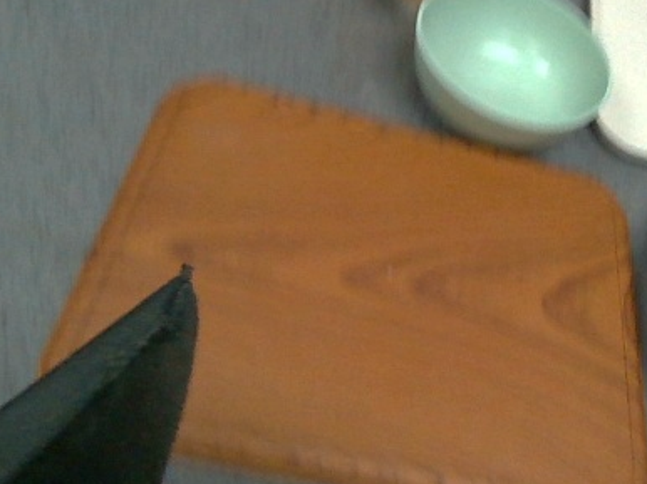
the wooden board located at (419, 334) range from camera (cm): 35.0
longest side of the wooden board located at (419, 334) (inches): 11.8
